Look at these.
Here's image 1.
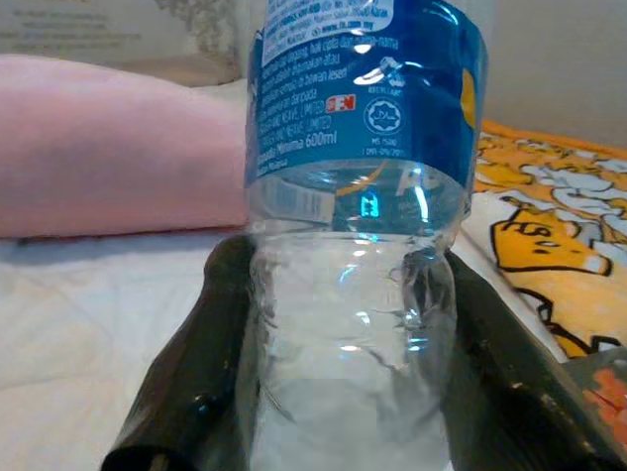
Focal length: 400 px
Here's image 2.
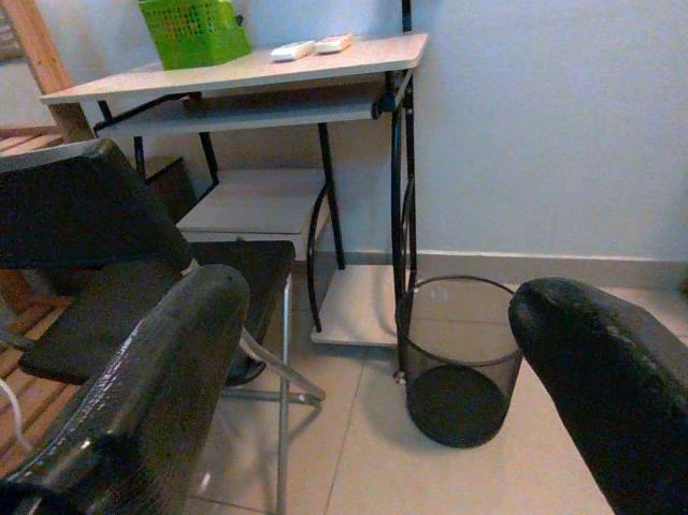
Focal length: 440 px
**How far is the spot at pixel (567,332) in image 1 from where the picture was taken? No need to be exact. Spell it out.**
thirty-four centimetres

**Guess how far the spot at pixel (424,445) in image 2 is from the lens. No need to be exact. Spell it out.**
eighty-eight centimetres

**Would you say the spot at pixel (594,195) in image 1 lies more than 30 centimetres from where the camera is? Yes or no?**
yes

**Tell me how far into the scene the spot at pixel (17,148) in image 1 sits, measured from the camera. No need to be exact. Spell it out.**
thirty-one centimetres

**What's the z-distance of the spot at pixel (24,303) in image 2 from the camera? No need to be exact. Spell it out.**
one hundred nineteen centimetres

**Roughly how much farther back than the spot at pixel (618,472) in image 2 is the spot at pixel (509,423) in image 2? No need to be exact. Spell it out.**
eighty-two centimetres

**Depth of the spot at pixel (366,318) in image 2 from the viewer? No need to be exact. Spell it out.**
one hundred thirteen centimetres

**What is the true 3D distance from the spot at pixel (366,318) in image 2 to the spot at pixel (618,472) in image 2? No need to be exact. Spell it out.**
one hundred six centimetres

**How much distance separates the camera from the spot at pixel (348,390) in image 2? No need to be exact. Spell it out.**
one hundred one centimetres

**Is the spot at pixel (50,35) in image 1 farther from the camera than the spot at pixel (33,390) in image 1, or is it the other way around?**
the spot at pixel (50,35) in image 1

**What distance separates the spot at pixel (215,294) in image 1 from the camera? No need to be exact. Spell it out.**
seven centimetres

